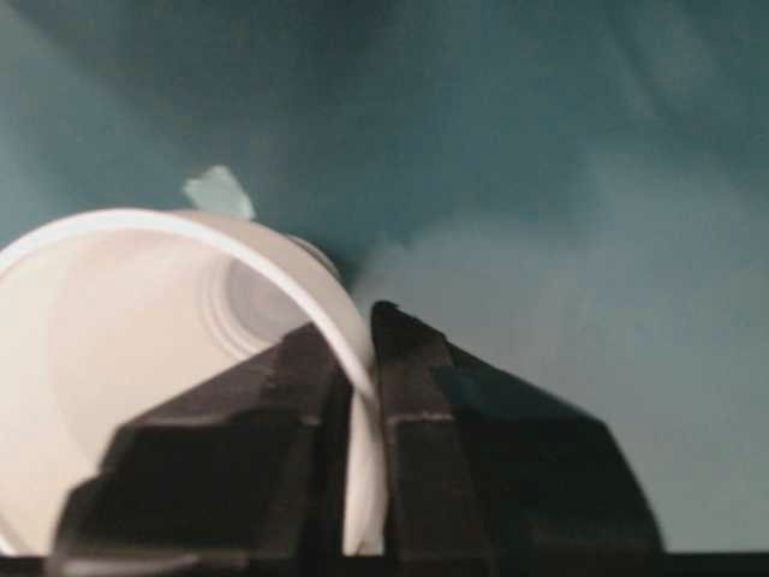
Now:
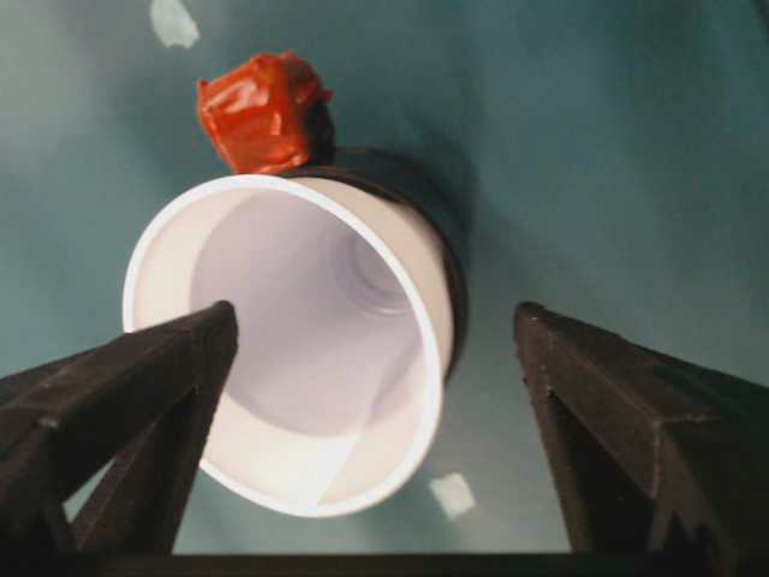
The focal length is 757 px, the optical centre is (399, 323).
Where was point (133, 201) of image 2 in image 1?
out of view
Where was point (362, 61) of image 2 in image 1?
out of view
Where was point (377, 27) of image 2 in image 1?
out of view
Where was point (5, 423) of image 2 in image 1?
on the gripper
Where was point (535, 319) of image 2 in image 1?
on the gripper
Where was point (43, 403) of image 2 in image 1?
on the gripper
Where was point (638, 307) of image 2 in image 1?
out of view
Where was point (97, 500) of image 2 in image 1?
on the gripper
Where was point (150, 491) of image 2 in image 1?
on the gripper
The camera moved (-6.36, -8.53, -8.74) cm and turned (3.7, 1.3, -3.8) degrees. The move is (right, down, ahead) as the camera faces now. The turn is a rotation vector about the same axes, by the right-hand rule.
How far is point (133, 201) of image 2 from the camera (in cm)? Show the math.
Match in image 1: out of view, so can't triangulate
Depth: about 25.5 cm
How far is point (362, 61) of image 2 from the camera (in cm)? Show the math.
Match in image 1: out of view, so can't triangulate
Depth: about 23.3 cm
